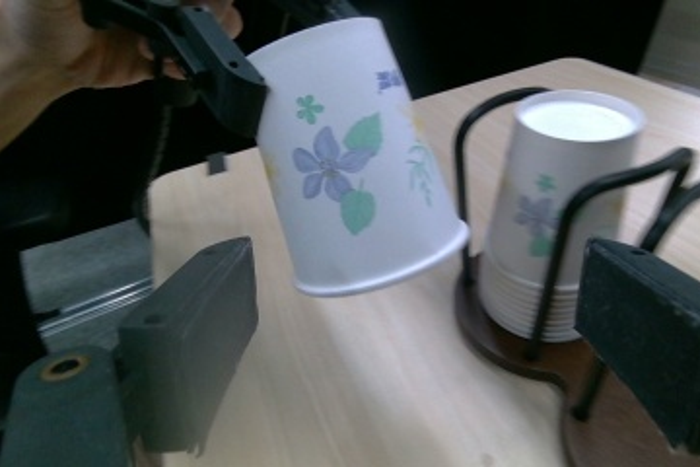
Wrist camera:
- how wide the white paper cup near x=372, y=224 is, in cm?
= 5.5
- real length of the white paper cup near x=372, y=224, in cm?
= 8.4
